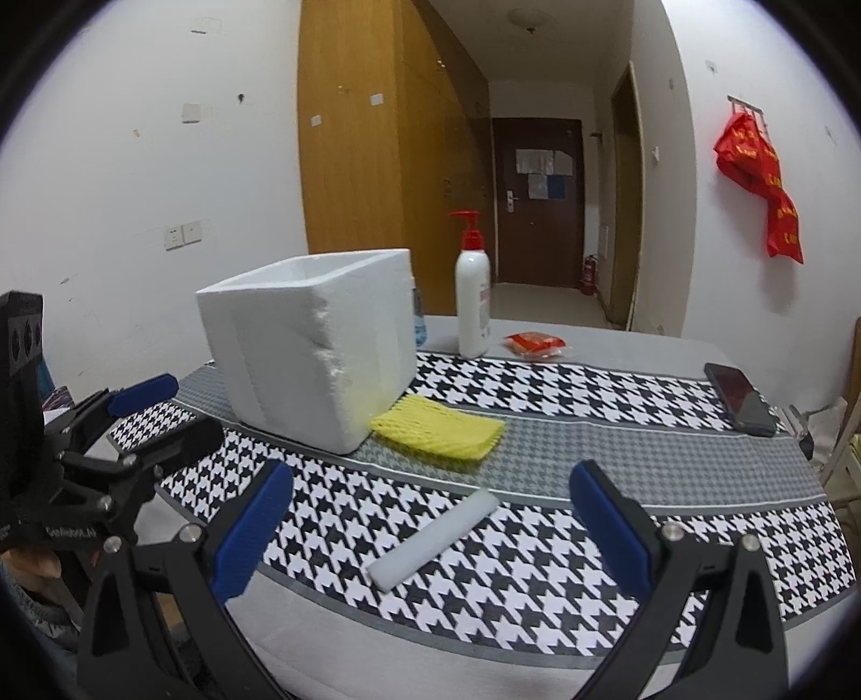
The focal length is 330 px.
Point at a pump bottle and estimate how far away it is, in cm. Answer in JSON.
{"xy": [472, 294], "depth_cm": 40.5}
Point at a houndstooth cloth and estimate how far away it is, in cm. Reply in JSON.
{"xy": [565, 388], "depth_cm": 36.4}
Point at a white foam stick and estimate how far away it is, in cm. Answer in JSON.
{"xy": [431, 541], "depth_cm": 19.3}
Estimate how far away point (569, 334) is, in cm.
49.9
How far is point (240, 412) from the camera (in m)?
0.321
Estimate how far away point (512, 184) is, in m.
3.227
